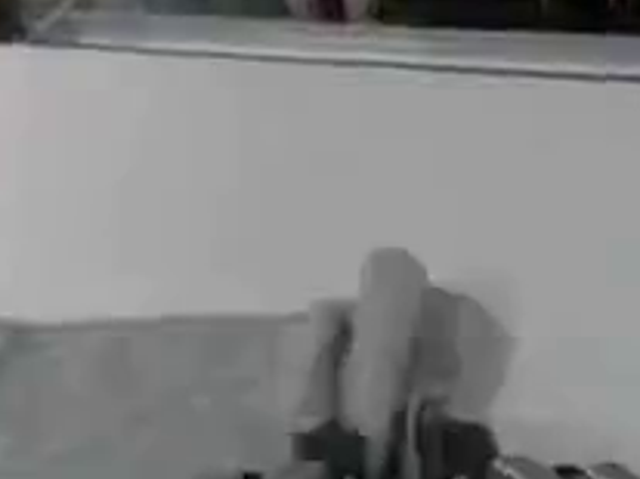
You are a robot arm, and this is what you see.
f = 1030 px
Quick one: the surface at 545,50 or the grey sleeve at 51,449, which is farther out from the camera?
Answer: surface at 545,50
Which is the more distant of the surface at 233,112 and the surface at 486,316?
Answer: surface at 233,112
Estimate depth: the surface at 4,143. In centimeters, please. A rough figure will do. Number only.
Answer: 36
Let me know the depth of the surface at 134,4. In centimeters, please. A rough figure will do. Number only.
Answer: 133
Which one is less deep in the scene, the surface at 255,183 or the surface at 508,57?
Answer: surface at 255,183
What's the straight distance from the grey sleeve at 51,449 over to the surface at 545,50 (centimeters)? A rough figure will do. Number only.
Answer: 93
